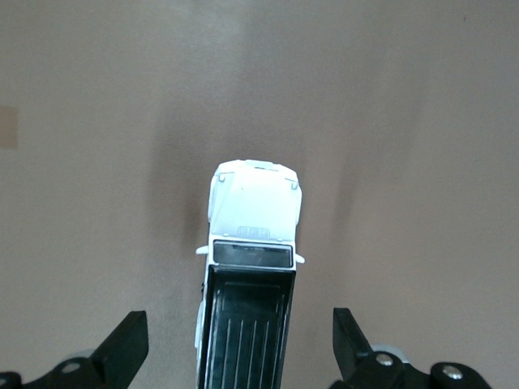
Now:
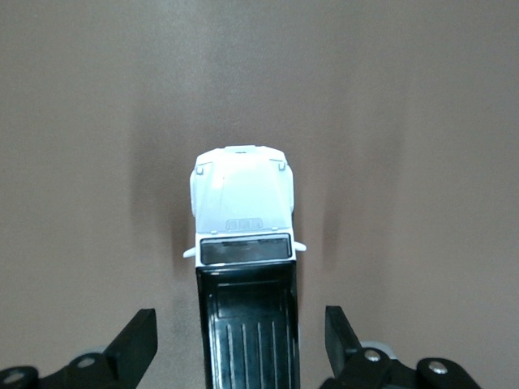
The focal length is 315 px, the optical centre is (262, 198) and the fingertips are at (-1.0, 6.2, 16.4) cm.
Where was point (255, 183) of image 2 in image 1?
[269, 195]
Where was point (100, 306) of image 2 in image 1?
[104, 285]
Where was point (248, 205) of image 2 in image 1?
[260, 214]
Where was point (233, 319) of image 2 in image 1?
[233, 314]
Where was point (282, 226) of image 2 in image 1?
[286, 239]
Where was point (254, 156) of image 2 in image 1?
[271, 173]
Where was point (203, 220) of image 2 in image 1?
[219, 222]
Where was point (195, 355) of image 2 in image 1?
[183, 340]
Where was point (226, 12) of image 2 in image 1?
[265, 38]
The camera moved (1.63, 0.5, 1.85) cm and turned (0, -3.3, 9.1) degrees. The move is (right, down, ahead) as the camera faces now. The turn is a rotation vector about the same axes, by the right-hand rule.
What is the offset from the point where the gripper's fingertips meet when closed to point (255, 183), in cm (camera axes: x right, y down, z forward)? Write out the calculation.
In image 1: (269, 195)
Lens distortion: small
With the camera's turn undone = (269, 195) rotated by (0, 3.3, -9.1) degrees = (287, 192)
Disparity in x = 287 - 255 = 32 px
Pixels from centre = 287 - 262 = 25 px
Depth = (focal length * move right - pixels from centre * move ahead) / disparity = (315 * 1.63 - 25 * 1.85) / 32 = (513.45 - 46.25) / 32 = 467.2 / 32 = 14.6 cm
Right of the camera = (x - centre x) * depth / focal length = (255 - 262) * 14.6 / 315 = -0.3 cm
Down from the camera = (y - centre y) * depth / focal length = (183 - 198) * 14.6 / 315 = -0.7 cm
Offset = (right, down, depth) - fingertips = (-0.3, -0.7, 14.6) - (-1.0, 6.2, 16.4) = (0.7, -6.9, -1.8) cm
If I closed now, would that point be between the fingertips? no
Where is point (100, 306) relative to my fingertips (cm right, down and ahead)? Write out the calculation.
In image 1: (104, 285)
Lens distortion: small
With the camera's turn undone = (104, 285) rotated by (0, 3.3, -9.1) degrees = (141, 305)
Disparity in x = 141 - 100 = 41 px
Pixels from centre = 141 - 262 = -121 px
Depth = (focal length * move right - pixels from centre * move ahead) / disparity = (315 * 1.63 - (-121) * 1.85) / 41 = (513.45 - (-223.85)) / 41 = 737.3 / 41 = 18.0 cm
Right of the camera = (x - centre x) * depth / focal length = (100 - 262) * 18.0 / 315 = -9.3 cm
Down from the camera = (y - centre y) * depth / focal length = (306 - 198) * 18.0 / 315 = 6.2 cm
Offset = (right, down, depth) - fingertips = (-9.3, 6.2, 18.0) - (-1.0, 6.2, 16.4) = (-8.3, 0.0, 1.6) cm
If I closed now, would that point be between the fingertips? no
